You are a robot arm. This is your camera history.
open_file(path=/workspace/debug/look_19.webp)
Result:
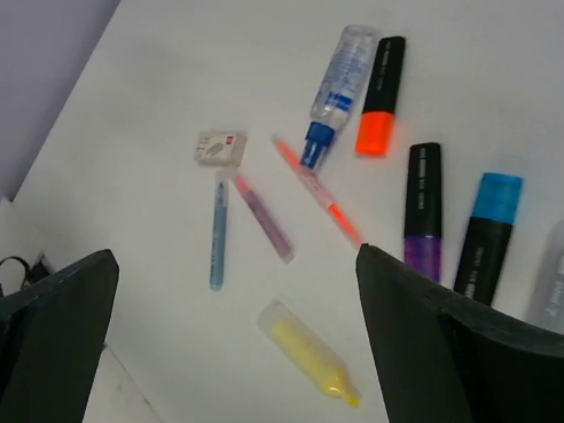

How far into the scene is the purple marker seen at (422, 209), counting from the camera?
325 mm.
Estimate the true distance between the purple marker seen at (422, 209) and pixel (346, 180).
76 mm.
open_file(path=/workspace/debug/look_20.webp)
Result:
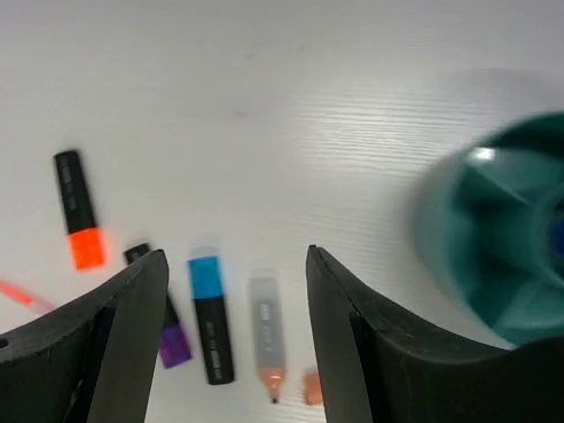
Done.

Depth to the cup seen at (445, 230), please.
349 mm.
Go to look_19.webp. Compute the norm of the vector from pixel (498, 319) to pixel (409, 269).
33 mm.
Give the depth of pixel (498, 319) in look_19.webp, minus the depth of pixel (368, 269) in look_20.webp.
-280 mm.
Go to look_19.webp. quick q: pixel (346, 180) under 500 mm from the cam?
Yes.
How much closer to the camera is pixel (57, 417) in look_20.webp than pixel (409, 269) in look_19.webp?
56 mm.
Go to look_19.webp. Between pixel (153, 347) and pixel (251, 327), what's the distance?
124 mm.
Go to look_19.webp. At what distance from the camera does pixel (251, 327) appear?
393 mm.
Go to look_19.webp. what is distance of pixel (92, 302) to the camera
125 mm.
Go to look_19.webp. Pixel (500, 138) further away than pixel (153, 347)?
No.
